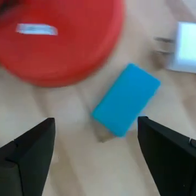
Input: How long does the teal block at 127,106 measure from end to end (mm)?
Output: ~64 mm
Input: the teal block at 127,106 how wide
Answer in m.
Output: ~0.036 m
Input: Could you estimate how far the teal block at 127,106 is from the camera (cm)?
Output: ~16.9 cm
